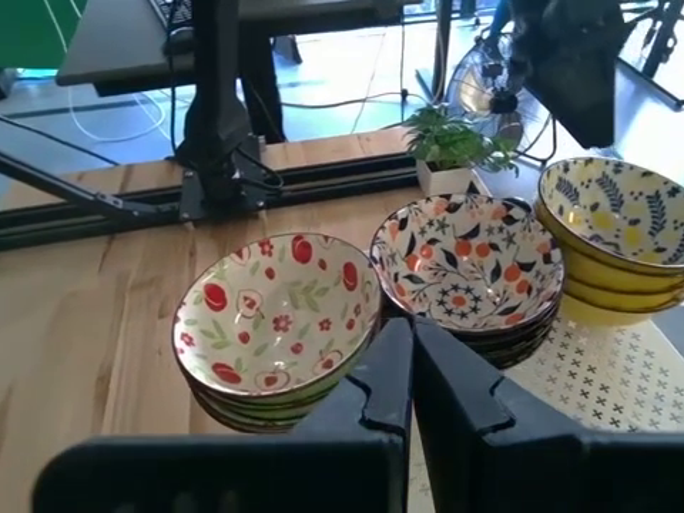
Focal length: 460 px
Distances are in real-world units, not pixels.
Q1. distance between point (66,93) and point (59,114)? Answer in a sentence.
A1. Taking depth into account, point (66,93) and point (59,114) are 0.29 m apart.

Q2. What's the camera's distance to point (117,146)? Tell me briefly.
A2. Measured from the camera, point (117,146) is 2.52 m away.

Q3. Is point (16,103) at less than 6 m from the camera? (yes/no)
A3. yes

